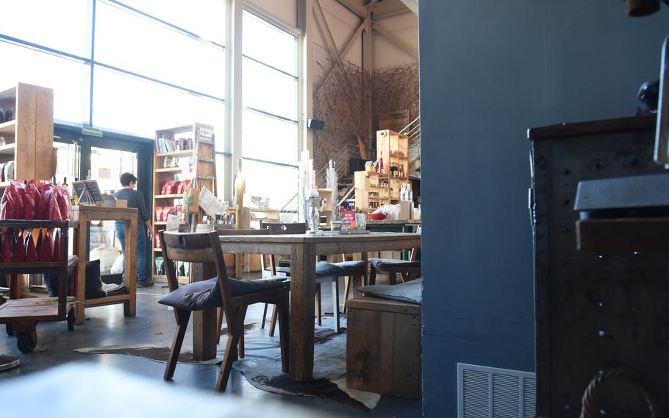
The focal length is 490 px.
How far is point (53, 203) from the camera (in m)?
3.21
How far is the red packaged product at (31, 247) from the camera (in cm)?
308.7
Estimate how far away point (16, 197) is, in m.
3.12
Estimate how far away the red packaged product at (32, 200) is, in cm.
316.4
